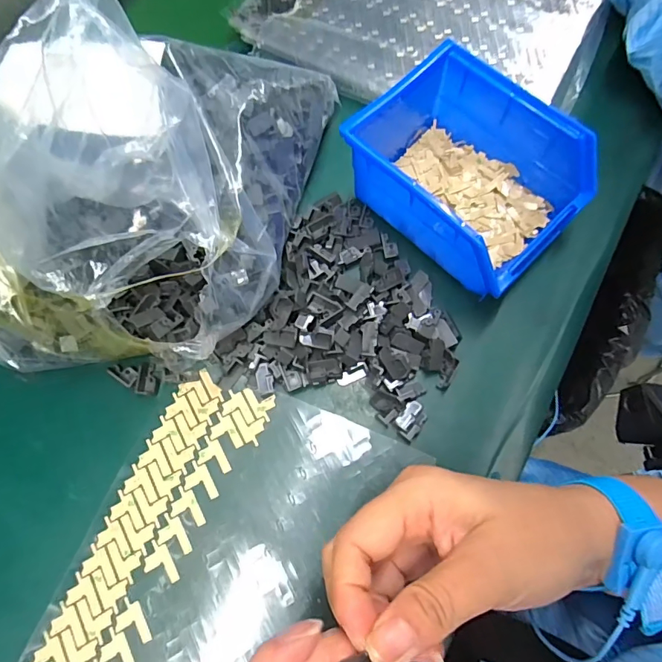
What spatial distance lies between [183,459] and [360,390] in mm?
122

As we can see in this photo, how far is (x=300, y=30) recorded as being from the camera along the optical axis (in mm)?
381

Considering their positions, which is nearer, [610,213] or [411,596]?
[411,596]

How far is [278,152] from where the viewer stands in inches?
12.21

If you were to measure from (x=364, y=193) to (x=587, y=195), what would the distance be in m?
0.15

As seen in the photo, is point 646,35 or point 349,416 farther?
point 646,35

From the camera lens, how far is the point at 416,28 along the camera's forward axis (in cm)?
38.1

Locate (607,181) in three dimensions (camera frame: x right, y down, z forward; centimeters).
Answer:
(20.7, -11.2, 34.1)

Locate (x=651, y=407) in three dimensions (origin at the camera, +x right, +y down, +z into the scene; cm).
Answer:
(16.8, 4.0, 23.9)

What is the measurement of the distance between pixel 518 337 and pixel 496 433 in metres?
0.07

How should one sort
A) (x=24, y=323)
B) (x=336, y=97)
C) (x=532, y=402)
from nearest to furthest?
(x=24, y=323)
(x=532, y=402)
(x=336, y=97)

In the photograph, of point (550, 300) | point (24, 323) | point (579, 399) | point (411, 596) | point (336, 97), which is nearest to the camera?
point (411, 596)

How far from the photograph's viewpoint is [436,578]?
167 mm

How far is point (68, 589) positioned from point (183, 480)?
3.43 inches

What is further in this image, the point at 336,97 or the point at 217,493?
the point at 336,97

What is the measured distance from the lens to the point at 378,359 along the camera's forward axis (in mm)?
294

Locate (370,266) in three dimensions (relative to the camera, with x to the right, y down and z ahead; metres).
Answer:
(0.027, -0.045, 0.316)

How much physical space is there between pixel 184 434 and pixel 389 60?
329 millimetres

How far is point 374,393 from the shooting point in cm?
29.7

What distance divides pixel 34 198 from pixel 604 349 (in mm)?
491

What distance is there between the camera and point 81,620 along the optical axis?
26.4cm

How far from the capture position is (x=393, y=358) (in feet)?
0.97

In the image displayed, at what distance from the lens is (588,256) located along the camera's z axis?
12.71 inches
